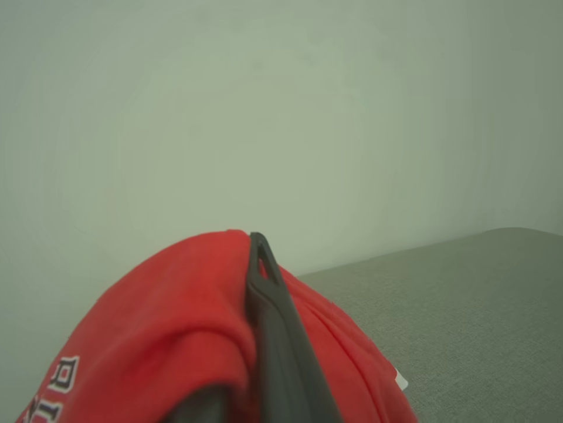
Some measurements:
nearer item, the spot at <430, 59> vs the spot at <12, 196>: the spot at <12, 196>
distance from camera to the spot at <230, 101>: 45.2 cm
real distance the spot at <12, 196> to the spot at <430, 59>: 72.5 cm
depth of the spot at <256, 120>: 47.4 cm
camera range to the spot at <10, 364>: 42.5 cm
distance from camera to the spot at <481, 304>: 41.1 cm
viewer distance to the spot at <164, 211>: 45.8 cm
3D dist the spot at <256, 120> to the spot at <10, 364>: 59.0 cm
